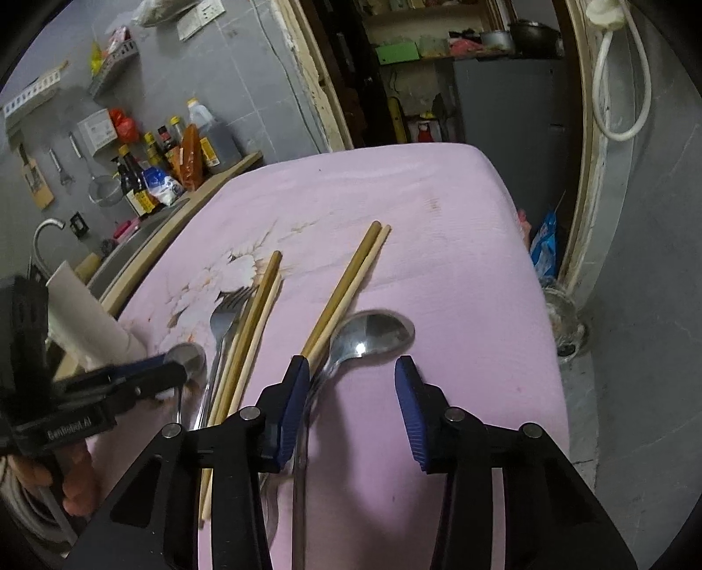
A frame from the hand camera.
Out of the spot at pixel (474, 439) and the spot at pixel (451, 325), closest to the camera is the spot at pixel (474, 439).
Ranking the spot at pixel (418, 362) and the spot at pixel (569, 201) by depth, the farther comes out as the spot at pixel (569, 201).
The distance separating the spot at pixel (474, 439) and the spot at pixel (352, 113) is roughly 32.8 in.
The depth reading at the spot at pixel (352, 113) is 26.3 in.
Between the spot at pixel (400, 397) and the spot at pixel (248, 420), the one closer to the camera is the spot at pixel (248, 420).
